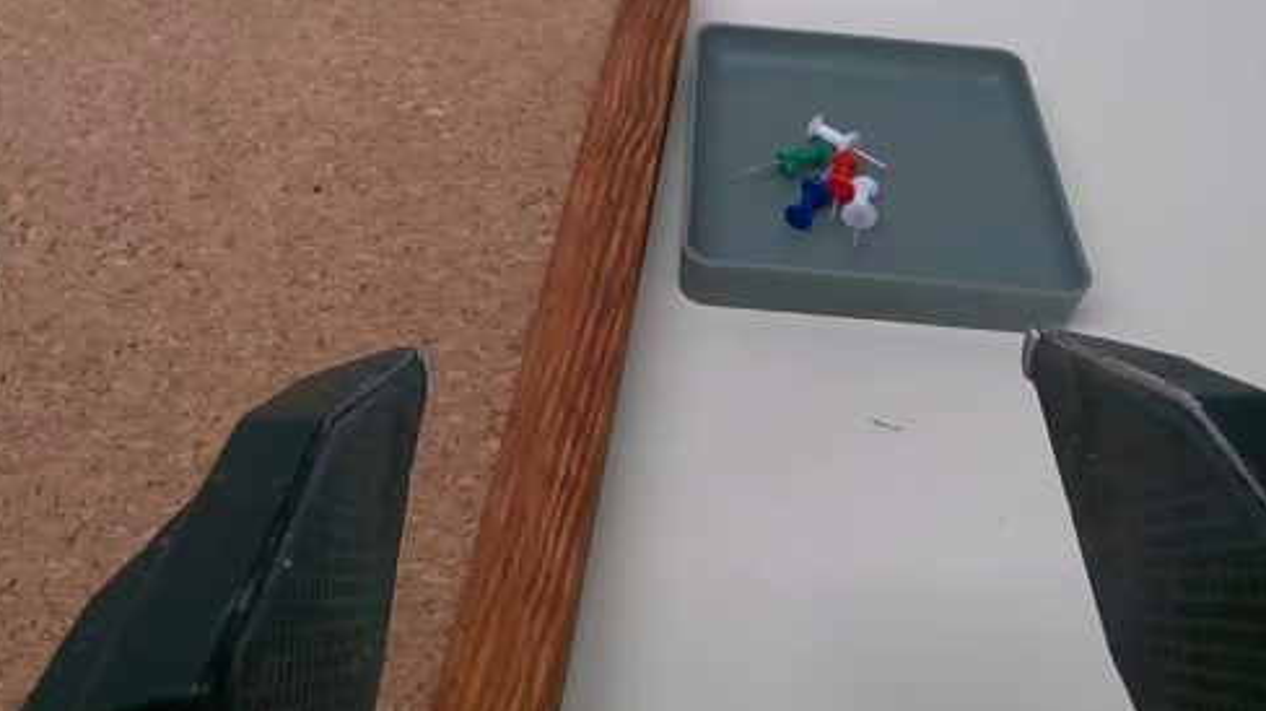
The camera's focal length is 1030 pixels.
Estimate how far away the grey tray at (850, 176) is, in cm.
24.4
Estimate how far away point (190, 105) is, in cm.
23.7
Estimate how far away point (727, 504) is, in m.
0.185
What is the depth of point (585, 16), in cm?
27.2
